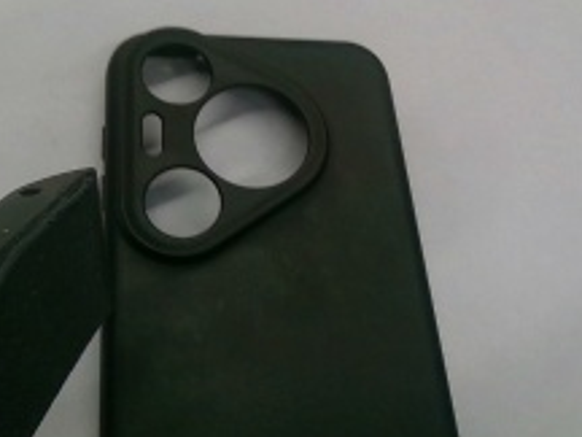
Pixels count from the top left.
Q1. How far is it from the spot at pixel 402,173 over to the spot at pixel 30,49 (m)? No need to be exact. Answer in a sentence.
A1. The Euclidean distance from the spot at pixel 402,173 to the spot at pixel 30,49 measures 0.11 meters.

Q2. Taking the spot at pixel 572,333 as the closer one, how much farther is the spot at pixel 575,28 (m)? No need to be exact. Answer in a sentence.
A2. The distance from the camera to the spot at pixel 575,28 exceeds that to the spot at pixel 572,333 by 0.04 meters.

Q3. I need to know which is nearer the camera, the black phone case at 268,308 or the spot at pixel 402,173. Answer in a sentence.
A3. Looking at the black phone case at 268,308 and the spot at pixel 402,173, what sits nearer the lens is the black phone case at 268,308.

